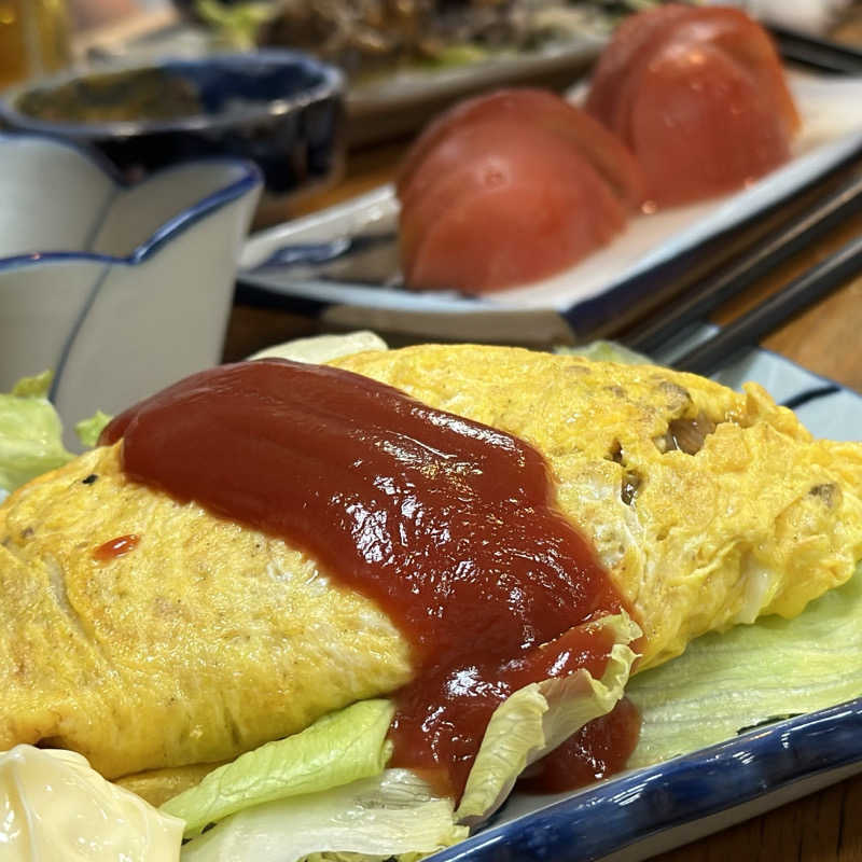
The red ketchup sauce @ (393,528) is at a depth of 333 mm.
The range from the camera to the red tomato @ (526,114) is 577 mm.
